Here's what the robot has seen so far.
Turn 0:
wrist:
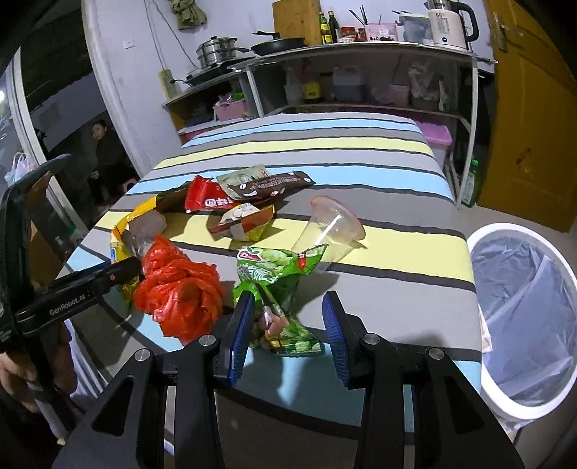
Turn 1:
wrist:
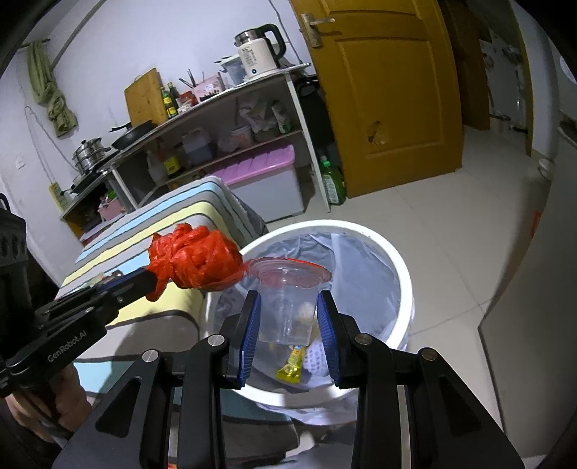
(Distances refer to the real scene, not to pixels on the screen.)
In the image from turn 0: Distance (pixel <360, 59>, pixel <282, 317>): 1347 mm
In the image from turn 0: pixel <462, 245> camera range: 140 mm
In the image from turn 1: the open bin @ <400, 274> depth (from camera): 202 mm
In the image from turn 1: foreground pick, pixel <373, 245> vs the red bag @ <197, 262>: the red bag @ <197, 262>
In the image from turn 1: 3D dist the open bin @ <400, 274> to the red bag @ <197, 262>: 186 mm
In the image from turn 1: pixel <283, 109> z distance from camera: 1076 mm
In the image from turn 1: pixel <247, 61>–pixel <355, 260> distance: 860 mm
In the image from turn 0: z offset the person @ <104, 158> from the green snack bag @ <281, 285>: 1338 mm
